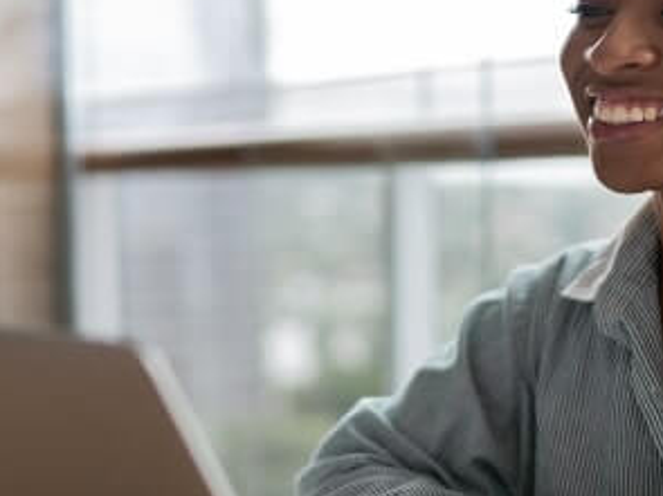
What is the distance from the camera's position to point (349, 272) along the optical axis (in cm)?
339

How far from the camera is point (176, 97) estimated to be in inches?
151

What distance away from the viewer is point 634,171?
137 cm

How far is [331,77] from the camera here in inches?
132

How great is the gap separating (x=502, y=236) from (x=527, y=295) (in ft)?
4.52

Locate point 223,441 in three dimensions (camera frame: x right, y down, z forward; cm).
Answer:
(-24, 43, 377)

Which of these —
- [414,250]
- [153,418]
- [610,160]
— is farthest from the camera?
[414,250]

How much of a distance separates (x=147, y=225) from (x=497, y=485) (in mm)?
2526

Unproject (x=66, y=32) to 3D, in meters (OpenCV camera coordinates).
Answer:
(-0.65, -0.53, 4.17)

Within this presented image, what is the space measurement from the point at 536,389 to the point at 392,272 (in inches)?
69.2

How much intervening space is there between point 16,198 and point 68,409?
11.3ft

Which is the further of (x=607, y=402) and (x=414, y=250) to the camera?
(x=414, y=250)

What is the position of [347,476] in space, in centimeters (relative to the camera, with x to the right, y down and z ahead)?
(1, 20, 148)

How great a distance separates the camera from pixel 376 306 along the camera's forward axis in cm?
333

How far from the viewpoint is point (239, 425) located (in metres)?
3.73

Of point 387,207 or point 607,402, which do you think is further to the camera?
point 387,207

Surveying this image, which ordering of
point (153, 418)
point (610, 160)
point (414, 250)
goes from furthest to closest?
1. point (414, 250)
2. point (610, 160)
3. point (153, 418)

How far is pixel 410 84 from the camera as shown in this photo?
3124 mm

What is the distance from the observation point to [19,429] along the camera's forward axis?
3.01 feet

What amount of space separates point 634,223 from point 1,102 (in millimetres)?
2919

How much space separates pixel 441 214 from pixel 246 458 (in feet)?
2.92

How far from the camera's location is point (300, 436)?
3.57 m
